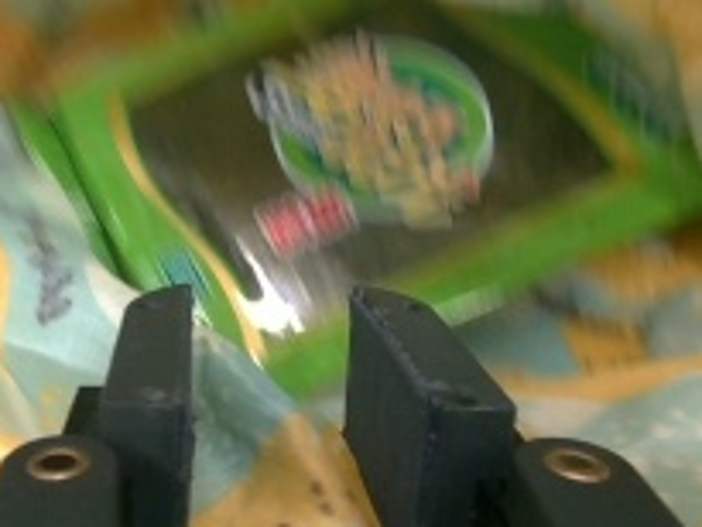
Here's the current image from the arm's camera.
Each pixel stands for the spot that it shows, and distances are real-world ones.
Tell me how far it is between point (282, 261) and point (614, 272). Answer: Roughly 2.9 inches.
Straight-line distance, point (659, 261) to point (621, 145)? Answer: I get 1.0 inches.
What depth does the camera see point (614, 272) at? Answer: 6.9 inches.
Which one is less deep in the scene, point (49, 100) or point (73, 285)? Answer: It looks like point (73, 285) is nearer.
How much distance separates the camera from point (70, 42)? Answer: The depth is 7.6 inches.
Estimate the distance from the camera to point (659, 261). Answer: The depth is 6.9 inches.
Depth of point (282, 261) from the viewer? Answer: Depth: 6.3 inches.
Find the distance between point (621, 145) and the camera. Answer: I'd say 7.0 inches.
